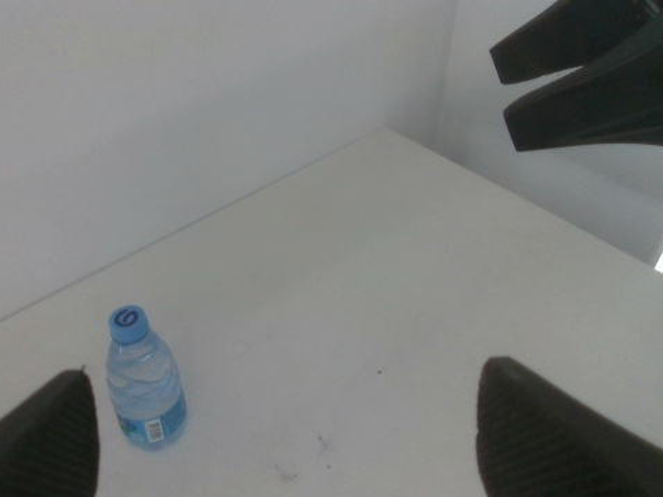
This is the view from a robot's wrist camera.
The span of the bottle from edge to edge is six centimetres.
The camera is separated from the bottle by fifty-four centimetres.
